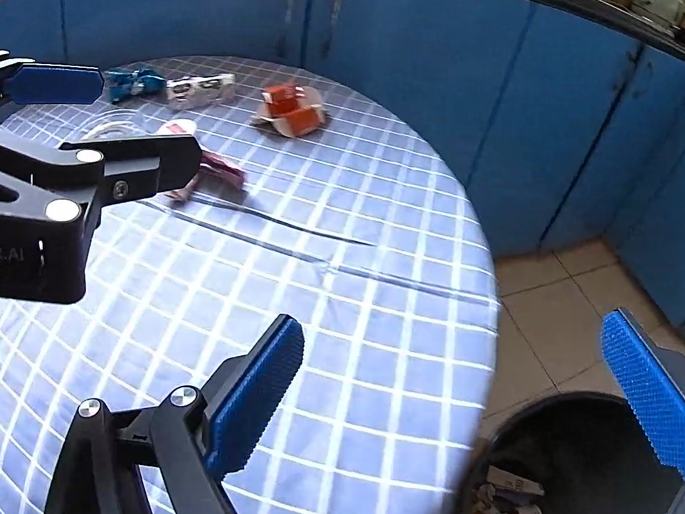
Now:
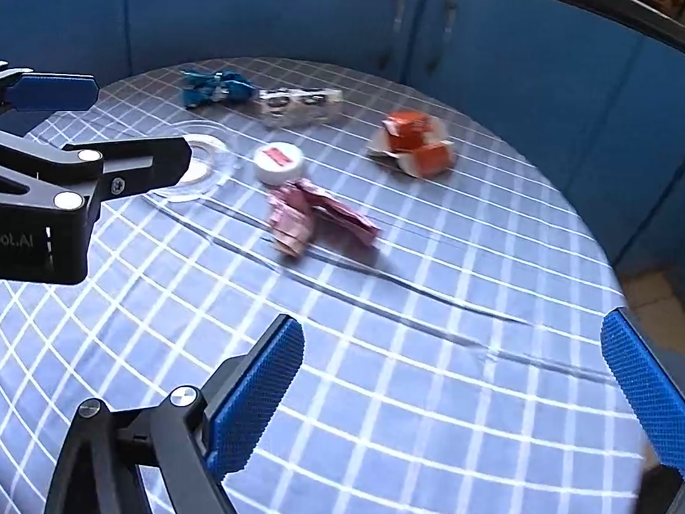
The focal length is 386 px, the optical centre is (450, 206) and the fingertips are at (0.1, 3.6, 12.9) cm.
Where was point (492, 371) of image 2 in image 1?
[331, 282]
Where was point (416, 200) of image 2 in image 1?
[287, 154]
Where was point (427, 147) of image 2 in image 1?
[298, 111]
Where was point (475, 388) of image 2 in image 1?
[313, 294]
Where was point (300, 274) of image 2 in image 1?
[183, 213]
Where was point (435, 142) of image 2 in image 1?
[306, 106]
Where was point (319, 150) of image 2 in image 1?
[213, 123]
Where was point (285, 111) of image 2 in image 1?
[187, 95]
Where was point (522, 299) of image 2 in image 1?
[369, 225]
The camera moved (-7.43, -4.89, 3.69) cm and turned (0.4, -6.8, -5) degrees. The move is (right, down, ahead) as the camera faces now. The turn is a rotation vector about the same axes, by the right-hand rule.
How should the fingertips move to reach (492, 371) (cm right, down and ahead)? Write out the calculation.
In image 1: (331, 282)
Lens distortion: too large to triangulate
Estimated depth ≈ 20.2 cm
Right of the camera ≈ 2.4 cm
Down from the camera ≈ 9.3 cm
Offset = (right, down, depth) - fingertips = (2.4, 9.3, 20.2) - (0.1, 3.6, 12.9) = (2.3, 5.7, 7.3) cm
Is that point where the fingertips would close? no
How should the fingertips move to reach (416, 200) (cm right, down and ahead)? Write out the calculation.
In image 1: (287, 154)
Lens distortion: too large to triangulate
Estimated depth ≈ 29.1 cm
Right of the camera = (x - centre x) · depth / focal length = (416 - 450) · 29.1 / 386 = -2.6 cm
Down from the camera = (y - centre y) · depth / focal length = (200 - 206) · 29.1 / 386 = -0.5 cm
Offset = (right, down, depth) - fingertips = (-2.6, -0.5, 29.1) - (0.1, 3.6, 12.9) = (-2.7, -4.1, 16.2) cm
Is that point where the fingertips would close? no
